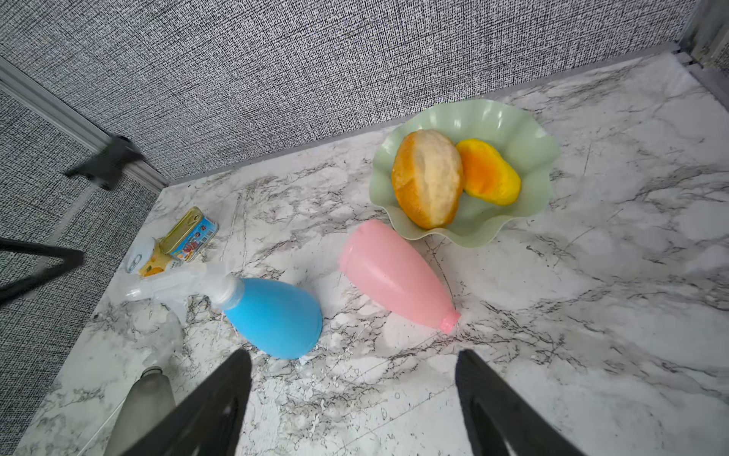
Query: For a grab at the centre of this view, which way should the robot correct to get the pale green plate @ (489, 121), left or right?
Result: right
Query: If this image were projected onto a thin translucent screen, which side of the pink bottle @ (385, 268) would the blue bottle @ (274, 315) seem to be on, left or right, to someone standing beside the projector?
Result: left
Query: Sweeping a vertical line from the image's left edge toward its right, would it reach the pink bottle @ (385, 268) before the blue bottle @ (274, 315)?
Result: no
